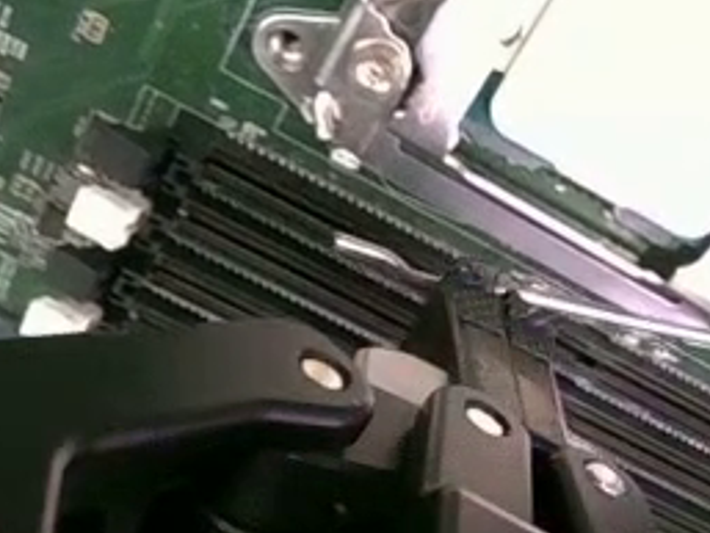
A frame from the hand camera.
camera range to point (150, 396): 0.096m
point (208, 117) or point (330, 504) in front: Point (330, 504)
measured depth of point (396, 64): 0.156m
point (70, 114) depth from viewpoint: 0.169m
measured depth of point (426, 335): 0.149m
